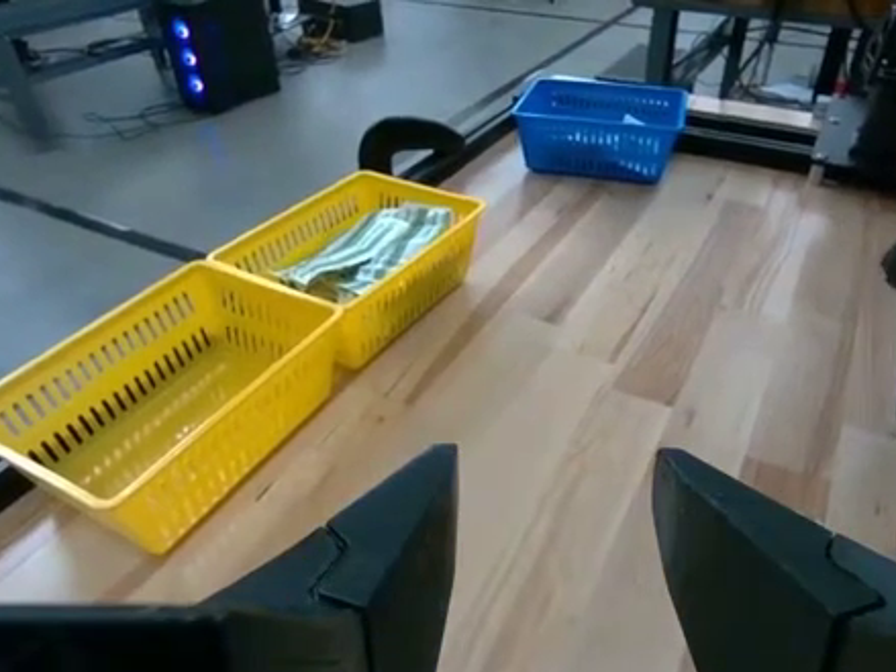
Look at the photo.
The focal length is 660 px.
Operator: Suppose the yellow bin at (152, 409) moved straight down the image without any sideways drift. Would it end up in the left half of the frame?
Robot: Yes.
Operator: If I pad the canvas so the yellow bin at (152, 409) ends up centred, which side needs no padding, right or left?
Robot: Right.
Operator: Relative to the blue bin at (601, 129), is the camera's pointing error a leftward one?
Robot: Yes.
